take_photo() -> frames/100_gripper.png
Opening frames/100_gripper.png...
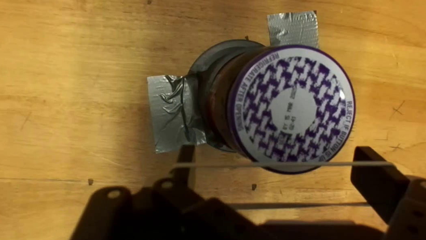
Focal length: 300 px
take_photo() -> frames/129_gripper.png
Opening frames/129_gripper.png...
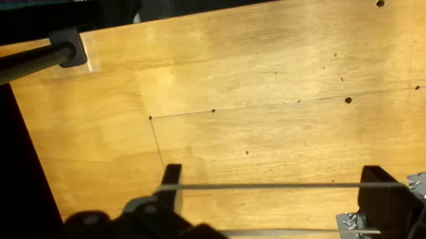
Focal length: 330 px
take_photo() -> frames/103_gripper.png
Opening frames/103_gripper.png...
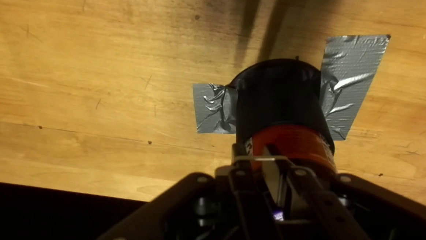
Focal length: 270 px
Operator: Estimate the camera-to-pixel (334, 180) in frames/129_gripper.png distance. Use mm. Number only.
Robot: 524
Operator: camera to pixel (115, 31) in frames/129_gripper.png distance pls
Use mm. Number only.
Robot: 494
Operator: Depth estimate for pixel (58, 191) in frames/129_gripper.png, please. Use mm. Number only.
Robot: 611
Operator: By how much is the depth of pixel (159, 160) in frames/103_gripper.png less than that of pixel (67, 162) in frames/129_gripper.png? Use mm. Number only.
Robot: 236
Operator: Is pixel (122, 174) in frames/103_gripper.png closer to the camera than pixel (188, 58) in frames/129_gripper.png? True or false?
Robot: true
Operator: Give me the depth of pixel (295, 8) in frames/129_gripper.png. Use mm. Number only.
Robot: 451
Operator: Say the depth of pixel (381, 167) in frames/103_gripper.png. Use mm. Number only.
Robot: 331
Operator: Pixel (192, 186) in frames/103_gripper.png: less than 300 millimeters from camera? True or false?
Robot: true
